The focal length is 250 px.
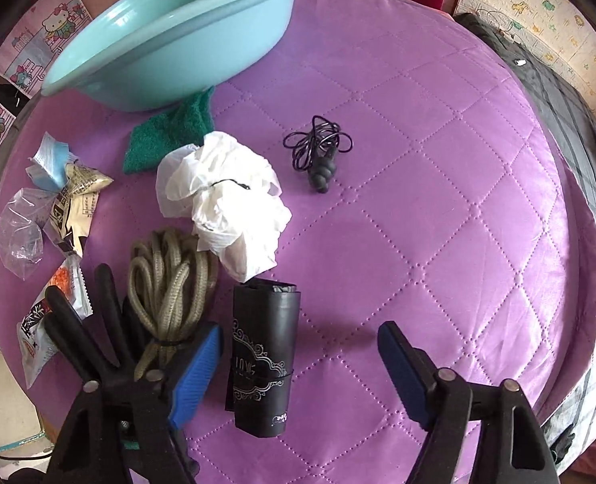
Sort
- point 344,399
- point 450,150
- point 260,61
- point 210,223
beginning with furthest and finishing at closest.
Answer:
point 260,61 → point 450,150 → point 344,399 → point 210,223

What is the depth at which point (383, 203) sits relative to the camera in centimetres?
13.5

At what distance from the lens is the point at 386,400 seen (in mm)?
110

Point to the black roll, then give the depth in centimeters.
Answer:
(265, 358), 9.8 centimeters

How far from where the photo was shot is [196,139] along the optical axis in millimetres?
146

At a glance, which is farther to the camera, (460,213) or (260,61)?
(260,61)

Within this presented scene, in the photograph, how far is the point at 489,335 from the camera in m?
0.111

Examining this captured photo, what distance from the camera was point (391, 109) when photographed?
0.152 m

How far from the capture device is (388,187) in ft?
0.450

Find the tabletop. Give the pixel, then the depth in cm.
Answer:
[447, 181], 13.5 cm

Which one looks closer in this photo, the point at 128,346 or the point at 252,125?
the point at 128,346

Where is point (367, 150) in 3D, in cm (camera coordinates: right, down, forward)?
(4.3, -5.8, 14.5)

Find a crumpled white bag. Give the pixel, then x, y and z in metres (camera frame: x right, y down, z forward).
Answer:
(223, 197), at (-0.030, -0.018, 0.094)

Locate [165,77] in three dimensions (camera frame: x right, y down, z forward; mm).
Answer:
(-92, -116, 125)

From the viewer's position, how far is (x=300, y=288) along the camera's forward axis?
0.128 metres

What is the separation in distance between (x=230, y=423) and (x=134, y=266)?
11.0 centimetres

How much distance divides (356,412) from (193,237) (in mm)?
132

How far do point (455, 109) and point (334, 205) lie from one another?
14.0 cm

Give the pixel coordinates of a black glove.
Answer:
(77, 333)

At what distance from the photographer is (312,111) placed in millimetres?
156

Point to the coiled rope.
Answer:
(169, 278)

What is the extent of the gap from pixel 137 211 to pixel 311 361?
0.506 feet
